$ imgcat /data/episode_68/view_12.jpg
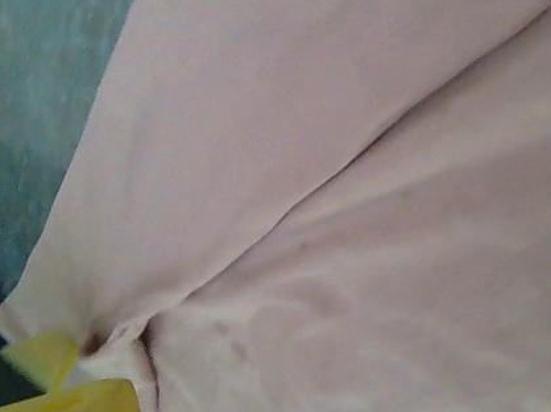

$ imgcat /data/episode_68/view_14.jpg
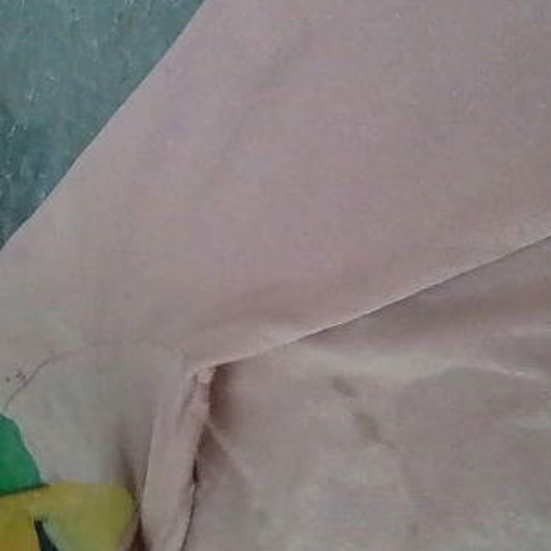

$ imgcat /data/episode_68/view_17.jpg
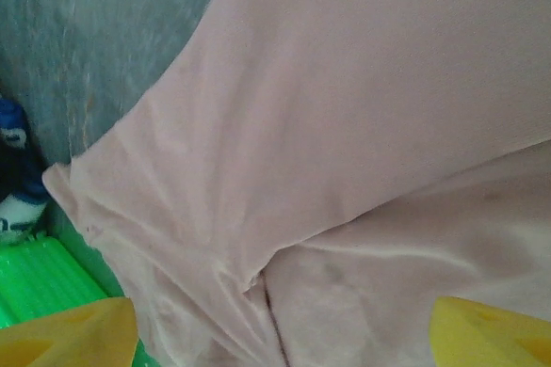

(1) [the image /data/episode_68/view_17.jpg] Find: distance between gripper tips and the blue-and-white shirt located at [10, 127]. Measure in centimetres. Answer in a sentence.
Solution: The distance separating the blue-and-white shirt located at [10, 127] from the fingertips is 43.4 cm.
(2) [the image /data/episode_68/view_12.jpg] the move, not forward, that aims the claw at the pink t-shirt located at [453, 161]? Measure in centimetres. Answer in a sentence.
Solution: The end effector points straight at the pink t-shirt located at [453, 161] after shifting 2.9 cm right and 1.9 cm up.
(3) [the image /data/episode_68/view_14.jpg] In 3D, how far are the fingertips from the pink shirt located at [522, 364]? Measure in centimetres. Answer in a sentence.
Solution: The straight-line distance between the gripper tips and the pink shirt located at [522, 364] is 9.9 cm.
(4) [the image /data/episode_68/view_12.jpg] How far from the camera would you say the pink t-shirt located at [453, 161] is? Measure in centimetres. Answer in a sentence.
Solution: From where the picture was taken, the pink t-shirt located at [453, 161] is about 15.1 cm away.
